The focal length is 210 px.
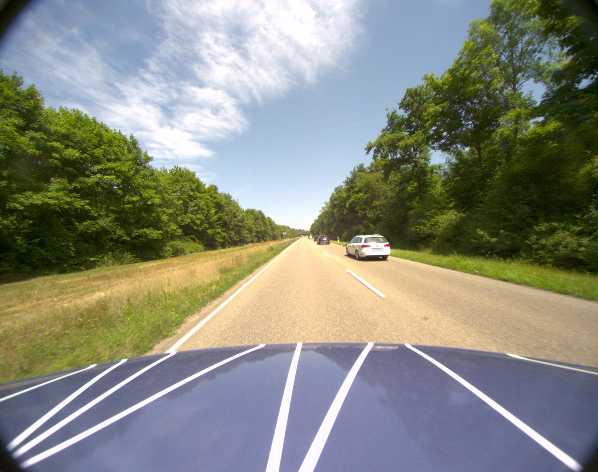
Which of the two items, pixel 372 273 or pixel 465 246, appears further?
pixel 465 246

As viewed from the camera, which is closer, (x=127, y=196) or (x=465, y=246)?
(x=465, y=246)

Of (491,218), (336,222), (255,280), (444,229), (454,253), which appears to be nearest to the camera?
(255,280)

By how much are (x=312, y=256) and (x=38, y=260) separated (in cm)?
1776

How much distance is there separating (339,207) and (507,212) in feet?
149

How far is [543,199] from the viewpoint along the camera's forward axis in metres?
9.81

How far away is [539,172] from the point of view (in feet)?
31.4

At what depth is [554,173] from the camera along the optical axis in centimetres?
940

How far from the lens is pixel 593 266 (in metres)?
6.69

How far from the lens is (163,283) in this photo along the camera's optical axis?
23.0 feet

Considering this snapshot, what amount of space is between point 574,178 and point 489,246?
4070mm

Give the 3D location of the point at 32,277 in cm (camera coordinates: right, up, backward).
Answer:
(-1675, -243, -1313)

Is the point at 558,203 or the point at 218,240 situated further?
the point at 218,240

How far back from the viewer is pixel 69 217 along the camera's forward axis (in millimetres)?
16600

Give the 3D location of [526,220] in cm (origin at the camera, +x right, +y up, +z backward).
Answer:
(1030, 81, -957)

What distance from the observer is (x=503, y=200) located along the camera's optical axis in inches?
426

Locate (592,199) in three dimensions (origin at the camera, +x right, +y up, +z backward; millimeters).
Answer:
(11269, 1488, -8104)

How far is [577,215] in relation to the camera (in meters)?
8.29

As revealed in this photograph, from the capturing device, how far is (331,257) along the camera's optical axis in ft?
49.7

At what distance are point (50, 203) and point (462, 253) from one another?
2529 centimetres

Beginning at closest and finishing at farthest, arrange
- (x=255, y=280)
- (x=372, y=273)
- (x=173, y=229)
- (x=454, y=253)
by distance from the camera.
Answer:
(x=255, y=280) → (x=372, y=273) → (x=454, y=253) → (x=173, y=229)

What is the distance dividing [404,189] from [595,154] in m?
14.9

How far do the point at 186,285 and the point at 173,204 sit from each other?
24.8 m
